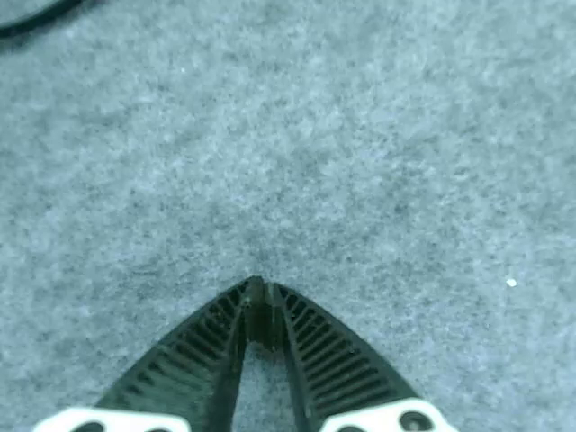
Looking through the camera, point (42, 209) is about 12.3 cm away.
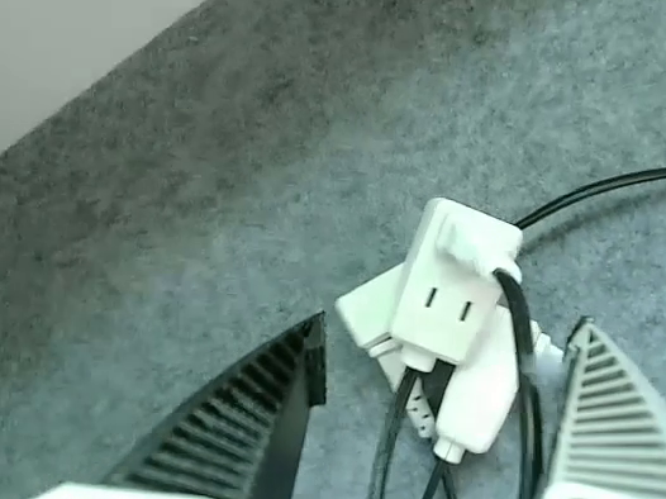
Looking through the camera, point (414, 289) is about 19.0 cm away.
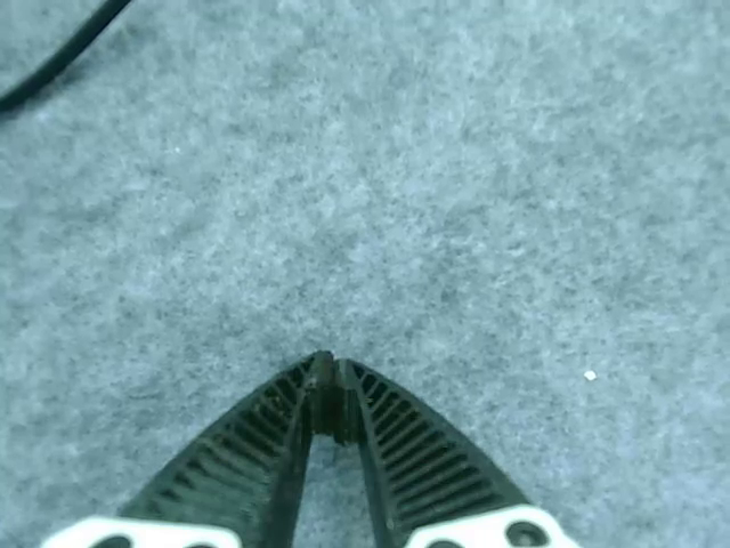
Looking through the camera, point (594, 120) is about 12.5 cm away.
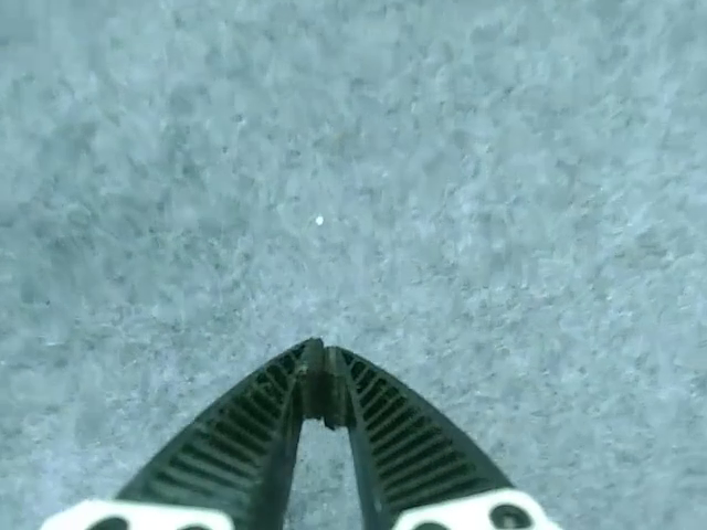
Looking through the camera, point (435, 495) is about 8.0 cm away.
